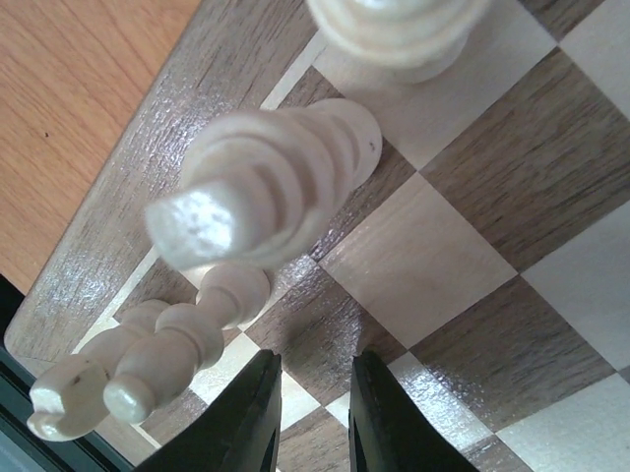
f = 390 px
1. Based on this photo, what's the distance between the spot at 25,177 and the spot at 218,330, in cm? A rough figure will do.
11 cm.
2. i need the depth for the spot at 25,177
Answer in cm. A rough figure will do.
14 cm.
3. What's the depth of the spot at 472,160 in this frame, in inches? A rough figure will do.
3 in.
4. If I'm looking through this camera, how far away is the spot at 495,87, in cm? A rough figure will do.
7 cm.
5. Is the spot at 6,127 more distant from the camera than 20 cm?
No.
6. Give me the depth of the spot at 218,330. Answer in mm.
75 mm.
